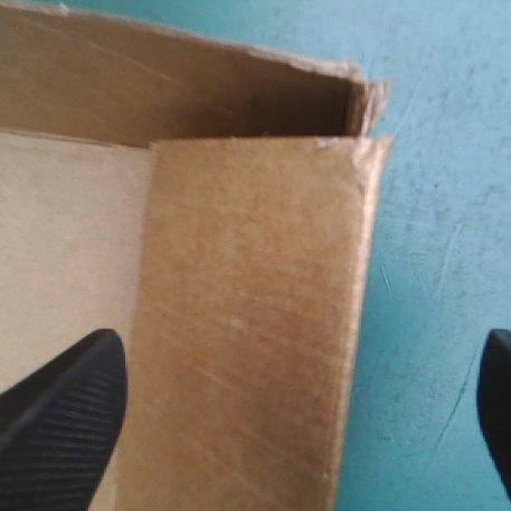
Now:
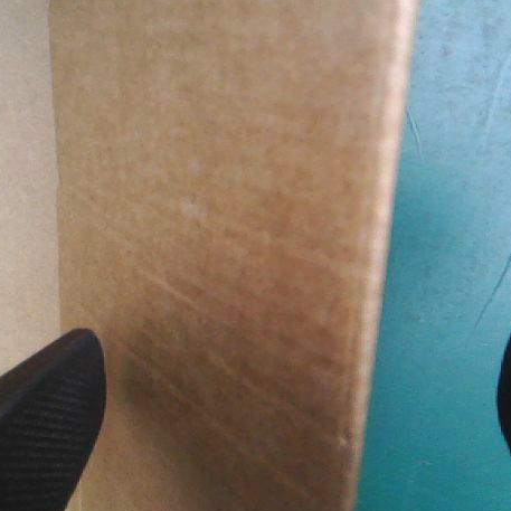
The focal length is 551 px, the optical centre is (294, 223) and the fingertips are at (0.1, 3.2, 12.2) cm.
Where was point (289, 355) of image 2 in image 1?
[294, 419]
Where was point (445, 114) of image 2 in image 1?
[409, 273]
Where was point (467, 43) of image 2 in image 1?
[424, 222]
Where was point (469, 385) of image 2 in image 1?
[431, 502]
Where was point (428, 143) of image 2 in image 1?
[397, 293]
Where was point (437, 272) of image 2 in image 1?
[405, 398]
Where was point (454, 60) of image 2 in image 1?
[415, 234]
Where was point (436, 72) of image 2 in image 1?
[403, 241]
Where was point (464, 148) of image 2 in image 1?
[424, 299]
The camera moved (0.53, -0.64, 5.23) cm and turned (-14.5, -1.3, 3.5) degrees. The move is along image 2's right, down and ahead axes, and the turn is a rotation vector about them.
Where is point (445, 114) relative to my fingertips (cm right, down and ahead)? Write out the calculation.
Match in image 1: (409, 273)
Lens distortion: small
Corrected for the turn = (409, 273) rotated by (14.5, 1.3, -3.5) degrees = (422, 125)
Disparity in x = 422 - 445 = -23 px
Pixels from centre = 422 - 294 = 128 px
Depth = (focal length * move right - pixels from centre * move ahead) / disparity = (551 * 0.53 - 128 * 5.23) / (-23) = (292.03 - 669.44) / (-23) = -377.41 / (-23) = 16.4 cm
Right of the camera = (x - centre x) * depth / focal length = (445 - 294) * 16.4 / 551 = 4.5 cm
Down from the camera = (y - centre y) * depth / focal length = (114 - 223) * 16.4 / 551 = -3.2 cm
Offset = (right, down, depth) - fingertips = (4.5, -3.2, 16.4) - (0.1, 3.2, 12.2) = (4.4, -6.4, 4.2) cm
Between the fingers? no
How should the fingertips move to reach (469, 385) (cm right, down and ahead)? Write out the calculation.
Match in image 1: (431, 502)
Lens distortion: small
Corrected for the turn = (431, 502) rotated by (14.5, 1.3, -3.5) degrees = (444, 337)
Disparity in y = 337 - 385 = -48 px
Pixels from centre = 337 - 223 = 114 px
Depth = (focal length * move down - pixels from centre * move ahead) / disparity = (551 * (-0.64) - 114 * 5.23) / (-48) = (-352.64 - 596.22) / (-48) = -948.86 / (-48) = 19.8 cm
Right of the camera = (x - centre x) * depth / focal length = (469 - 294) * 19.8 / 551 = 6.3 cm
Down from the camera = (y - centre y) * depth / focal length = (385 - 223) * 19.8 / 551 = 5.8 cm
Offset = (right, down, depth) - fingertips = (6.3, 5.8, 19.8) - (0.1, 3.2, 12.2) = (6.2, 2.6, 7.6) cm
Between the fingers? no
